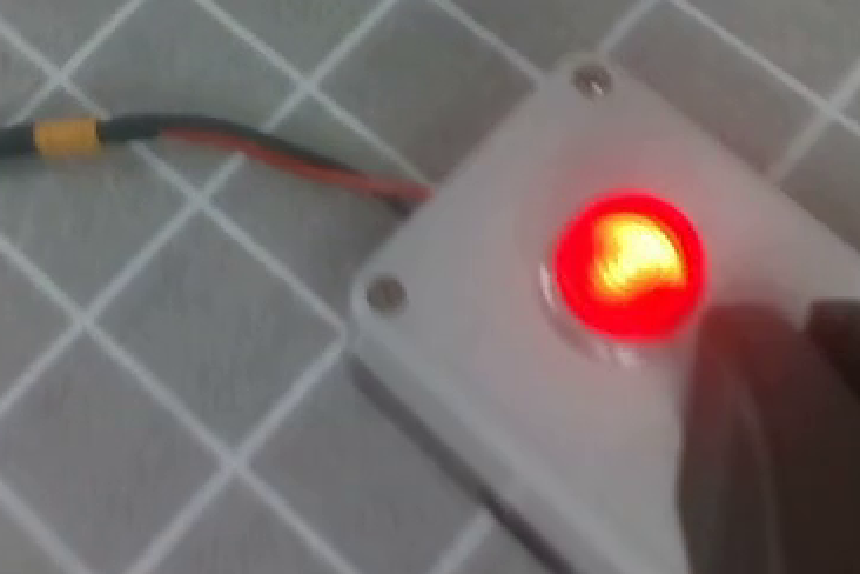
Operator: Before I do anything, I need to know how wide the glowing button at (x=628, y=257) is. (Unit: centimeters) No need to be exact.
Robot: approximately 3 cm
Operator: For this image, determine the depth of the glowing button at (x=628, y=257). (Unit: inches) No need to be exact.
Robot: approximately 10 in
